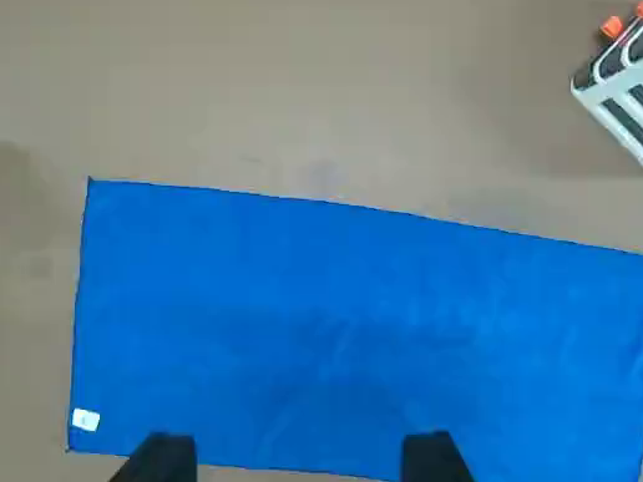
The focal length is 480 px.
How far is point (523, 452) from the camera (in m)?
0.621
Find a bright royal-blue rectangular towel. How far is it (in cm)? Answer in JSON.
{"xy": [297, 334], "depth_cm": 59.6}
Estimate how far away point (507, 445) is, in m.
0.620
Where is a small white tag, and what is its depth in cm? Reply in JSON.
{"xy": [84, 419], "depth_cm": 60.3}
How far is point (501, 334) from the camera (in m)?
0.604
